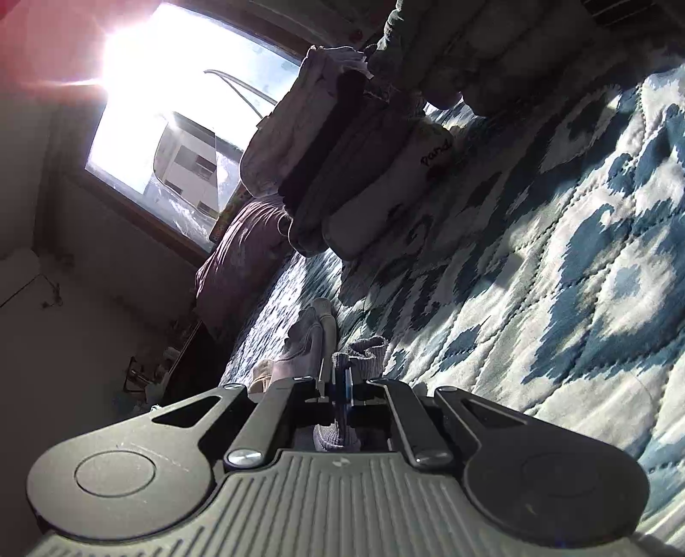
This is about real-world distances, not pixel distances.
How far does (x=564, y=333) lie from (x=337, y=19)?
1.772 m

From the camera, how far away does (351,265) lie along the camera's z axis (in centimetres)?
42.1

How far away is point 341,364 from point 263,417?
1.82 inches

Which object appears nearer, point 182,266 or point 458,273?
point 458,273

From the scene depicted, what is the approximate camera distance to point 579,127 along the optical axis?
0.460 feet

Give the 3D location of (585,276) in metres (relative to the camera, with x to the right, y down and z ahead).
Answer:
(0.104, -0.005, 0.104)

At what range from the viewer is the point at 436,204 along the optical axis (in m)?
0.279

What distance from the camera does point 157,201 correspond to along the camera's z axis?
5.901 feet

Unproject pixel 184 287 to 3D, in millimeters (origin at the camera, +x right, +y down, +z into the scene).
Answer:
(-1080, -10, 2064)

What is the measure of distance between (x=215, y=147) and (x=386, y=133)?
64.70 inches

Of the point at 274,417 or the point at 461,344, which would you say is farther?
the point at 461,344

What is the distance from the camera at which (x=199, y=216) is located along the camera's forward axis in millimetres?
1806

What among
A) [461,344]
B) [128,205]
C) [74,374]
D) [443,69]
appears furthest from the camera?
[128,205]

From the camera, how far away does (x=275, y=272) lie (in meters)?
1.331

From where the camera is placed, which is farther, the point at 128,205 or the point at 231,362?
the point at 128,205

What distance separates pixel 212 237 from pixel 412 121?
69.06 inches

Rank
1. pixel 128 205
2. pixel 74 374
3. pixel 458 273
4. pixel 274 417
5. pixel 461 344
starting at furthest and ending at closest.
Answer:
pixel 128 205 → pixel 74 374 → pixel 458 273 → pixel 461 344 → pixel 274 417

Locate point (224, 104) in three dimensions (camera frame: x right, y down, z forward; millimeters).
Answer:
(-635, -1035, 1492)

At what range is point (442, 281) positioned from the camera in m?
0.210

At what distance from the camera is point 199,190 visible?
1758 mm

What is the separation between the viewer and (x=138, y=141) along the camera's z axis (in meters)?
1.611

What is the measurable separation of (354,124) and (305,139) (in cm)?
7.7

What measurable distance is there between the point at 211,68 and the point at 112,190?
3.504 feet
